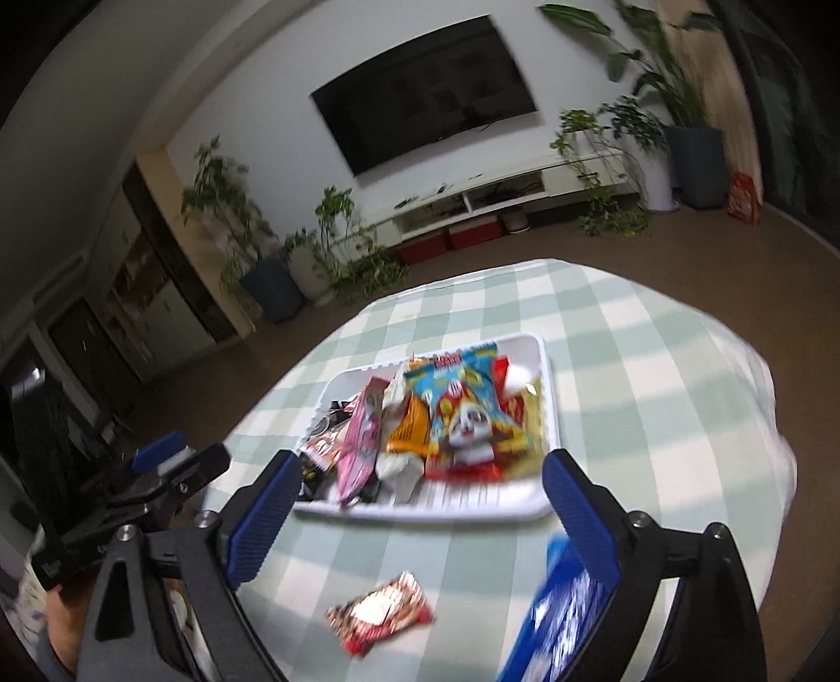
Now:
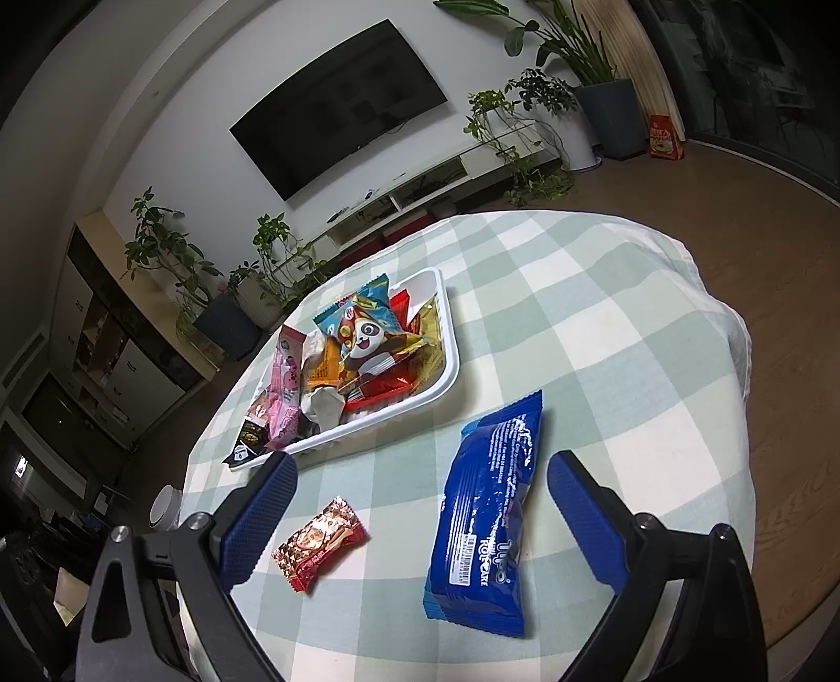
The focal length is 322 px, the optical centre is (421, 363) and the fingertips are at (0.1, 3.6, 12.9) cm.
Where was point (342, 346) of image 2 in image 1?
[437, 418]
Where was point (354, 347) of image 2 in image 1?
[455, 431]
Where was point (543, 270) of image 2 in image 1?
[647, 373]
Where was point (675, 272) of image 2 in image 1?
[763, 418]
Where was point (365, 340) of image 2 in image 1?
[470, 428]
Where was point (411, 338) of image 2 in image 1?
[516, 434]
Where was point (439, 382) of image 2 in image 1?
[534, 490]
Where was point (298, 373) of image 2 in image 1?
[379, 429]
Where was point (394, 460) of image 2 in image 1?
[470, 548]
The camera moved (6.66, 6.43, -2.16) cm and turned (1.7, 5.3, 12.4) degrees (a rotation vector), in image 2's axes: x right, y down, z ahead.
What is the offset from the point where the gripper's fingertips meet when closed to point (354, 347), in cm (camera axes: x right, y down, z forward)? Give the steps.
Match in image 1: (455, 431)
Lens distortion: small
Corrected for the turn = (455, 431) rotated by (-1.7, -5.3, -12.4) degrees = (440, 435)
Parallax in y = 435 - 347 = 88 px
Pixels from centre = 435 - 363 = 72 px
Depth = (focal length * move down - pixels from centre * move ahead) / parallax = (322 * 6.43 - 72 * (-2.16)) / 88 = (2070.46 - (-155.52)) / 88 = 2225.98 / 88 = 25.3 cm
Right of the camera = (x - centre x) * depth / focal length = (354 - 421) * 25.3 / 322 = -5.3 cm
Down from the camera = (y - centre y) * depth / focal length = (347 - 363) * 25.3 / 322 = -1.3 cm
Offset = (right, down, depth) - fingertips = (-5.3, -1.3, 25.3) - (0.1, 3.6, 12.9) = (-5.4, -4.9, 12.4) cm
Between the fingers? no
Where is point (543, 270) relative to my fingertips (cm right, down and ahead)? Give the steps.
Match in image 1: (647, 373)
Lens distortion: large, but it mostly cancels out here
Corrected for the turn = (647, 373) rotated by (-1.7, -5.3, -12.4) degrees = (603, 339)
Parallax in y = 339 - 270 = 69 px
Pixels from centre = 339 - 363 = -24 px
Depth = (focal length * move down - pixels from centre * move ahead) / parallax = (322 * 6.43 - (-24) * (-2.16)) / 69 = (2070.46 - 51.84) / 69 = 2018.62 / 69 = 29.3 cm
Right of the camera: about 12.0 cm
Down from the camera: about -9.2 cm
Offset = (right, down, depth) - fingertips = (12.0, -9.2, 29.3) - (0.1, 3.6, 12.9) = (11.9, -12.8, 16.4) cm
Between the fingers? no
